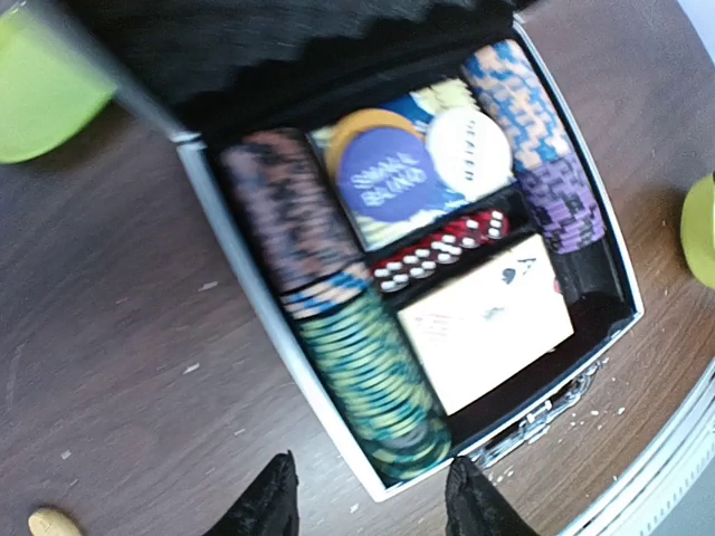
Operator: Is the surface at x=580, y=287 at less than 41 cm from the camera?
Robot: Yes.
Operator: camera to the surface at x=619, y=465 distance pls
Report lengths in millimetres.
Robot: About 247 mm.
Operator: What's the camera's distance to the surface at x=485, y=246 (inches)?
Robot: About 7.7 in.
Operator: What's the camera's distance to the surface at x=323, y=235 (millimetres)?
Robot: About 157 mm.
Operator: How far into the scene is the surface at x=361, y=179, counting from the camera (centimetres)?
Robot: About 16.7 cm.
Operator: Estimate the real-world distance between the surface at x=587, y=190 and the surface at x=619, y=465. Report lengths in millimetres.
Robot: About 241 mm.
